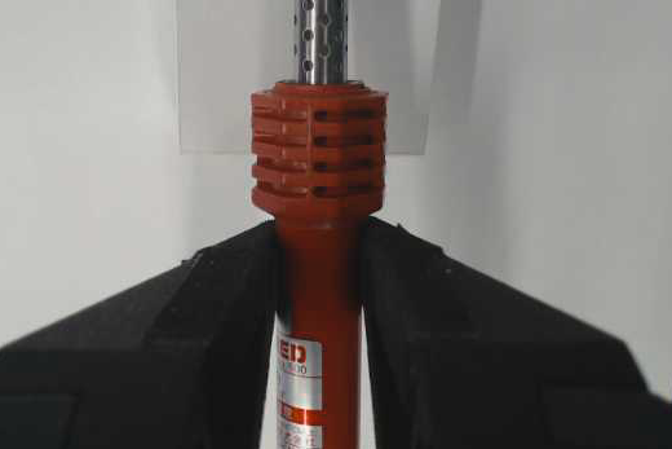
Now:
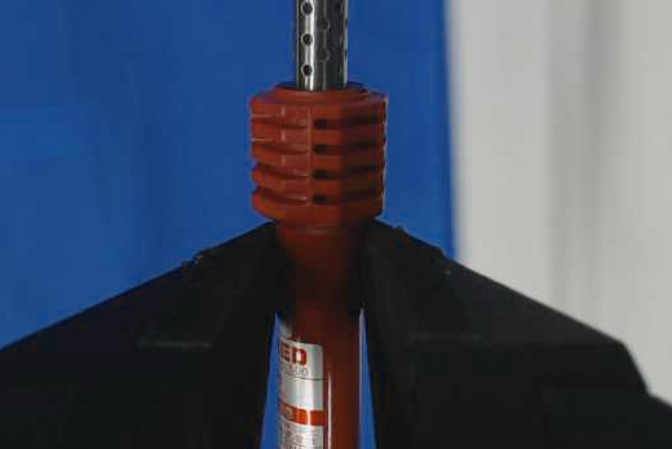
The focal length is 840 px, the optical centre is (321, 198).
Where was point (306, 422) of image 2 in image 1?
moved
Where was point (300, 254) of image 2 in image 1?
moved
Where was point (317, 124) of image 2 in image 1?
moved
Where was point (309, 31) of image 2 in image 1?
moved
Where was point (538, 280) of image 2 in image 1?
out of view
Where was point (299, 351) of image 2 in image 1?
moved
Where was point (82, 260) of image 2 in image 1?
out of view
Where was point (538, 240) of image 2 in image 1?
out of view
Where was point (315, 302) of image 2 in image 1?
moved
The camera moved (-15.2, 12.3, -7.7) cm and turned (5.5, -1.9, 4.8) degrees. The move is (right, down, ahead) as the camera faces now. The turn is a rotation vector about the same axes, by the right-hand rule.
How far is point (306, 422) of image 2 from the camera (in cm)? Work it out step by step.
Same point in image 1: it moved, so can't triangulate
Estimated depth ≈ 15.6 cm
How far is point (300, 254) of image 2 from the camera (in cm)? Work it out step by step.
Same point in image 1: it moved, so can't triangulate
Estimated depth ≈ 15.1 cm
